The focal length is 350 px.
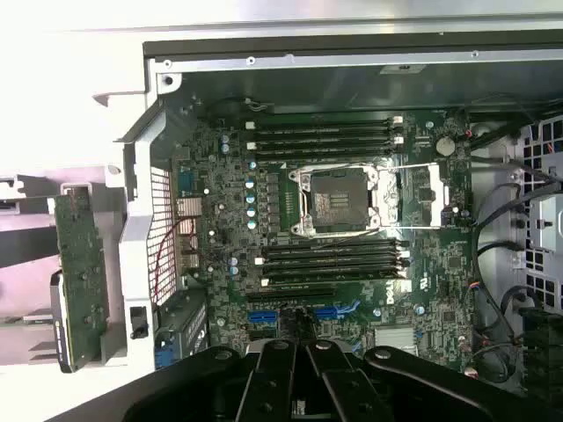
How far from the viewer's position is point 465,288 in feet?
1.205

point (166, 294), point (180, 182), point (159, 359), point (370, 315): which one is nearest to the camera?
point (159, 359)

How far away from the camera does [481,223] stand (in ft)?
1.133

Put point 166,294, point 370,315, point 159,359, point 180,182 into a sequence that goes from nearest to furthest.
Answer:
point 159,359
point 166,294
point 180,182
point 370,315

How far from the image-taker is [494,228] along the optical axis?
0.377 m

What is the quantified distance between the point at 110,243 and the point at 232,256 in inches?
5.24

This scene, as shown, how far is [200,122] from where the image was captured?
1.155 feet

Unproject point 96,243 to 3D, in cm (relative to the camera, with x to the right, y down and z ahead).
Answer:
(-18.2, 2.8, 34.0)

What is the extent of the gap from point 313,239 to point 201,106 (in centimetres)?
16.8

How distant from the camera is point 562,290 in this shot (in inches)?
13.07

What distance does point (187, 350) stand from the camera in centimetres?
26.9

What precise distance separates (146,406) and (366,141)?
0.324 m

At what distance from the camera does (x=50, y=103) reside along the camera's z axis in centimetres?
36.6

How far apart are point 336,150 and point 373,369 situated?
281 millimetres

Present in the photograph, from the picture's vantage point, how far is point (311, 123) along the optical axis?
354 mm

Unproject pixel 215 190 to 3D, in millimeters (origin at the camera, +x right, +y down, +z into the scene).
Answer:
(-67, -25, 355)

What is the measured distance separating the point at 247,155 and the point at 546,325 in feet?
1.032

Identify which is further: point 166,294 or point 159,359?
point 166,294

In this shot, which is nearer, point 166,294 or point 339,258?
point 166,294

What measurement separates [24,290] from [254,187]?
0.884 feet

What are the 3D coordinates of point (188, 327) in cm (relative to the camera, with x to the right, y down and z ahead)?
(-7.4, 9.1, 27.8)

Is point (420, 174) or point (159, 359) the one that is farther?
point (420, 174)

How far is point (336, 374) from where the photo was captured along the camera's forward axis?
90mm
